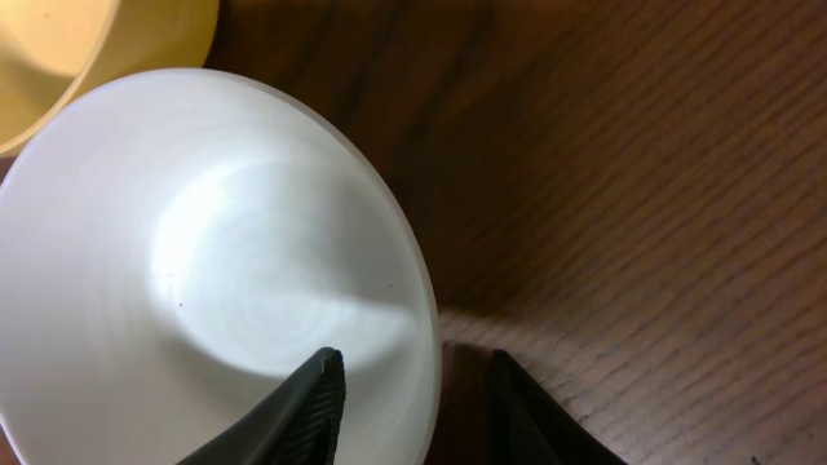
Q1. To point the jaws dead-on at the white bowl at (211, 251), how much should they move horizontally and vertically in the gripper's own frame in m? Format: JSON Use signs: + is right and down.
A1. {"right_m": -0.068, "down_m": -0.006}

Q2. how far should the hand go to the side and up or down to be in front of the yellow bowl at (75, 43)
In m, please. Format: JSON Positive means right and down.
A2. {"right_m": -0.119, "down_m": -0.070}

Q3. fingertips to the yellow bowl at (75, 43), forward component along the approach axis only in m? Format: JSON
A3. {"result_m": 0.089}

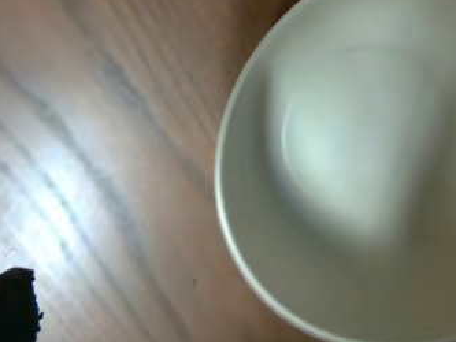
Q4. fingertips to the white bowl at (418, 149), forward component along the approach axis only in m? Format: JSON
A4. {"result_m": 0.144}

